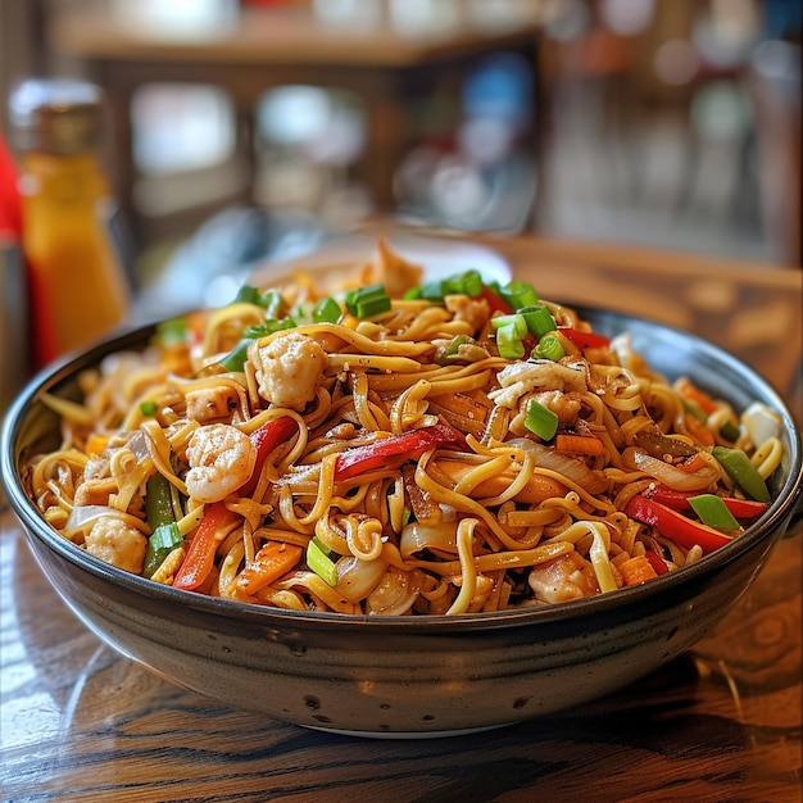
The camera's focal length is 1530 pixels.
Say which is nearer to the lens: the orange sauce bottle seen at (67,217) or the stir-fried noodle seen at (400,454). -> It looks like the stir-fried noodle is nearer.
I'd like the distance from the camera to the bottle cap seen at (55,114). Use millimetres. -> I'd estimate 667 mm.
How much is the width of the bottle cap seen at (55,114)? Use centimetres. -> roughly 4.0 cm
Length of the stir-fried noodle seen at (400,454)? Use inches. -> I'd guess 9.1 in.
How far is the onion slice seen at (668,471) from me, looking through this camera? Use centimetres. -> The camera is 48.0 cm from the onion slice seen at (668,471).
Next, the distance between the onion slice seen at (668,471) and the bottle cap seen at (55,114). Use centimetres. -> The distance is about 33.5 cm.
